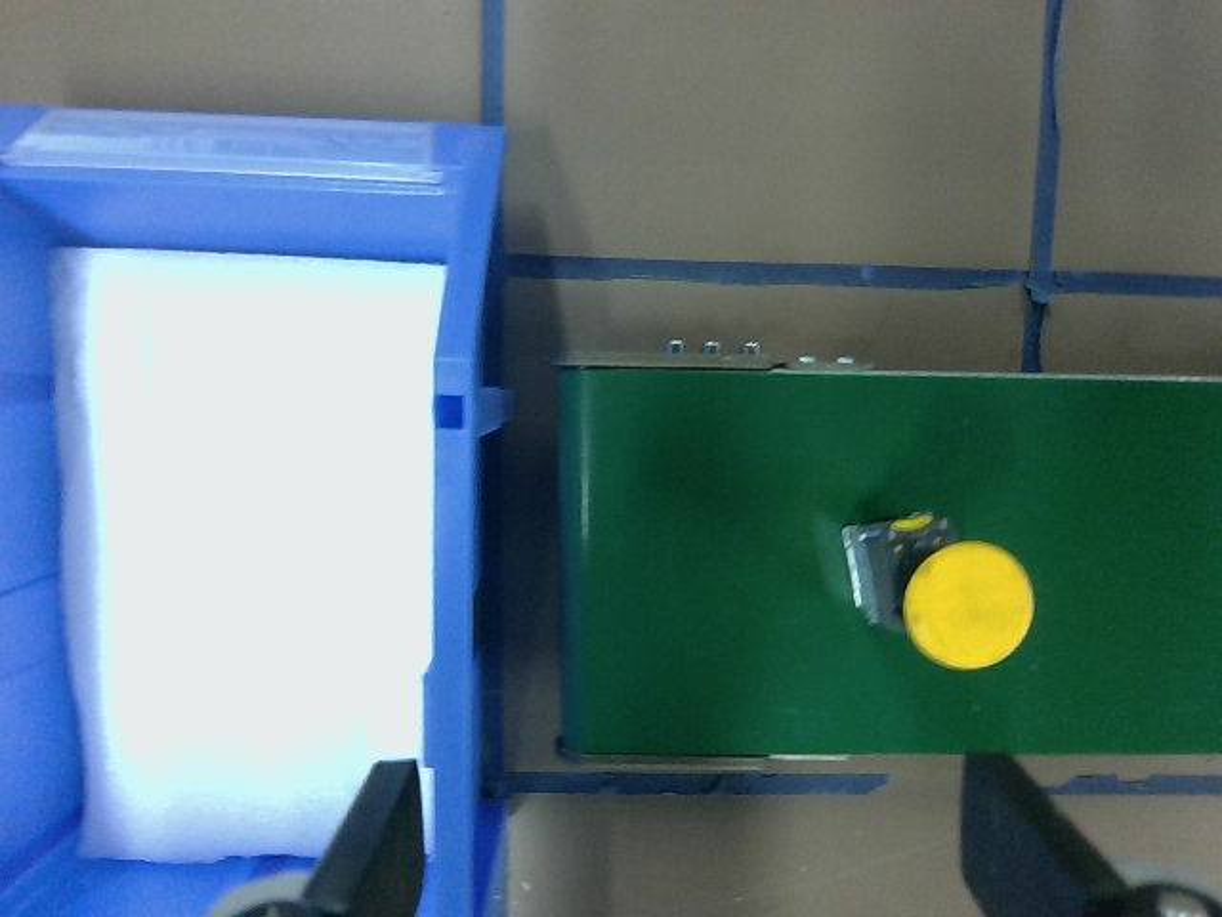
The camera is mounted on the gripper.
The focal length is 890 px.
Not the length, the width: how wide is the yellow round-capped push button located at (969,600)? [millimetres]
41 millimetres.

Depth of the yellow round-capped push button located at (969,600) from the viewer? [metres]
0.277 metres.

